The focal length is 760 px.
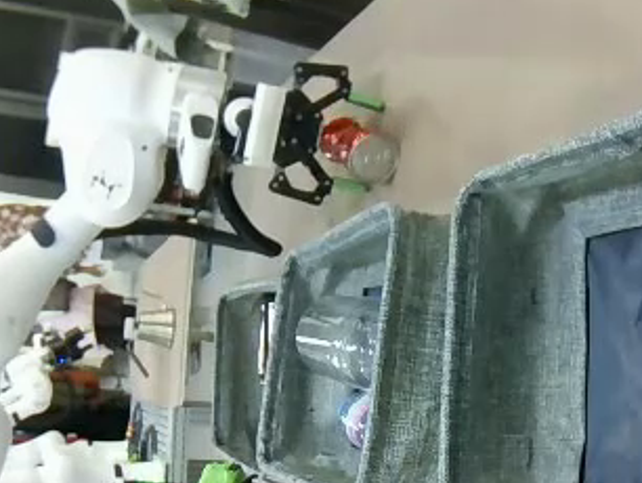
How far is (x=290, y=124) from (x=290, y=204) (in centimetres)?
31.3

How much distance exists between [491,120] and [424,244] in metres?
0.137

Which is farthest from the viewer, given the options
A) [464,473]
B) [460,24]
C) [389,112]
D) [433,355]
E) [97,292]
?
[97,292]

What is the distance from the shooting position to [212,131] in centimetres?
74.6

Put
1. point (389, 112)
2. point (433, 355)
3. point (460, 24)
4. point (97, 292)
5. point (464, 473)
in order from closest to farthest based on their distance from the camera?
point (464, 473)
point (433, 355)
point (460, 24)
point (389, 112)
point (97, 292)

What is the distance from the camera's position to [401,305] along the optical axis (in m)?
0.519

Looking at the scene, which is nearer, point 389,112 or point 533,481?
point 533,481

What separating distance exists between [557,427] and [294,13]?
115.7 cm

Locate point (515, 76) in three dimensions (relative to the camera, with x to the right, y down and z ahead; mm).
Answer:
(152, -132, 581)

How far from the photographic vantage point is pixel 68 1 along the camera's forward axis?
18.313ft

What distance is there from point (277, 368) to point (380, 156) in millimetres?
241

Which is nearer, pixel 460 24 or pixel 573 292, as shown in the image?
pixel 573 292

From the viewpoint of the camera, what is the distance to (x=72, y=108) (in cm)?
76.1

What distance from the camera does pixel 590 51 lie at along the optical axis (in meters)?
0.495

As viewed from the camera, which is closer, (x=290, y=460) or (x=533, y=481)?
(x=533, y=481)

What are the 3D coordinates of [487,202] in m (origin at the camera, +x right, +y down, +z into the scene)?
(0.104, -0.025, 0.466)

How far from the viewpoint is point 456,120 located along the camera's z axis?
2.174ft

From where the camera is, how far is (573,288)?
1.519 ft

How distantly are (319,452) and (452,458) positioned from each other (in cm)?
33.6

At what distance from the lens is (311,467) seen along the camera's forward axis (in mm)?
704

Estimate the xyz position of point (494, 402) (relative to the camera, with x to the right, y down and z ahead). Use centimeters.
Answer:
(11.0, 10.3, 47.1)

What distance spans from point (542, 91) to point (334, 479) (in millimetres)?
356

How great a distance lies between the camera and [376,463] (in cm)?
49.5
